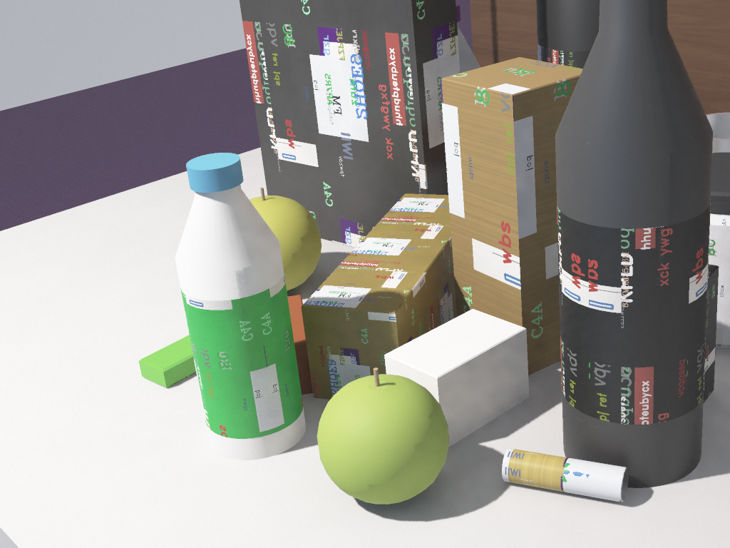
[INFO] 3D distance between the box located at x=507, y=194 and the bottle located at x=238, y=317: 18.0 centimetres
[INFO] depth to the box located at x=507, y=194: 63.9 centimetres
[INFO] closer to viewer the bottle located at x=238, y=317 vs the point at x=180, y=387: the bottle located at x=238, y=317
